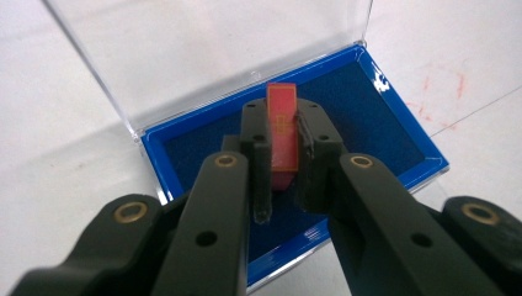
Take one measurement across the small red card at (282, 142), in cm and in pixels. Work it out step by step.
Physical size ≈ 4.5 cm
Opposite edges: (281, 83), (283, 189)
Apparent size = √((283 − 281)² + (189 − 83)²) = 106 px
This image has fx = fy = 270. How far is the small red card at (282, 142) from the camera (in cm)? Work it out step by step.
Depth = focal length × physical size / apparent size = 270 × 4.5 / 106 = 11.5 cm
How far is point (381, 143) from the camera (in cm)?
13.7
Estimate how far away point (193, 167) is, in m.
0.125
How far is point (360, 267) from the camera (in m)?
0.068
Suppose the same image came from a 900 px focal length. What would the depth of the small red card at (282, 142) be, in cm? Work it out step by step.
Depth = focal length × physical size / apparent size = 900 × 4.5 / 106 = 38.2 cm
